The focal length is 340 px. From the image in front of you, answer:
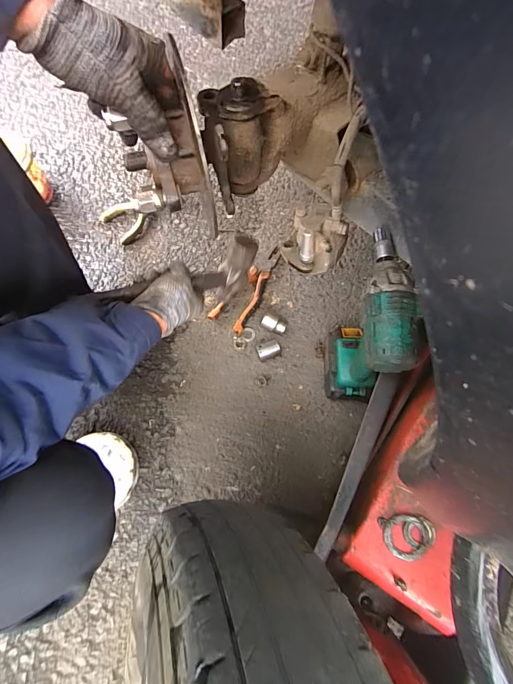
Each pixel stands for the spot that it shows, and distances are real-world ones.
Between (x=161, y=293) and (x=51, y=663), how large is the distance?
0.535 metres

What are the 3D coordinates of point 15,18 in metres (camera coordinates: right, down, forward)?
(-0.162, -0.217, 0.225)

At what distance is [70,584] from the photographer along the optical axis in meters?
0.278

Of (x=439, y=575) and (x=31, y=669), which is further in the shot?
(x=31, y=669)

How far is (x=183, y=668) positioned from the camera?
158 mm

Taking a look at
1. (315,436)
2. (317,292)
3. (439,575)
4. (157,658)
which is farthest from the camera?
(317,292)

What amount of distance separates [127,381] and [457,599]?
51.8 centimetres

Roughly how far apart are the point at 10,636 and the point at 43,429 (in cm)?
42.3

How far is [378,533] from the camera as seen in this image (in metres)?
0.370

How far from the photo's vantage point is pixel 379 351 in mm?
353

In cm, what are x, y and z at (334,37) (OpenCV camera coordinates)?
(7.6, -29.6, 32.7)

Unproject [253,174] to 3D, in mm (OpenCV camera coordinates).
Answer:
(-4, -185, 370)

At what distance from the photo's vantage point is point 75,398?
1.040 feet

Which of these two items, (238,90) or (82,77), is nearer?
(82,77)

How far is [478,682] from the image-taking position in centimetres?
22.4

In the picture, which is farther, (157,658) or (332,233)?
(332,233)

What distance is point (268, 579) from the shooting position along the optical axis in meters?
0.191

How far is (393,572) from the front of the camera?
35.8 cm

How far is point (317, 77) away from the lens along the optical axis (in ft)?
1.172

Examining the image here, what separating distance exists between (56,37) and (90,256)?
1.561ft

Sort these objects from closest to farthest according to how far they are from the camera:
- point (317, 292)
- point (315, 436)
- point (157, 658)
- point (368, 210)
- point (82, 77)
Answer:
1. point (157, 658)
2. point (82, 77)
3. point (368, 210)
4. point (315, 436)
5. point (317, 292)

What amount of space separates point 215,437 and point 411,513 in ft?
1.001

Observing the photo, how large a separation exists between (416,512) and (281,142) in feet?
1.406
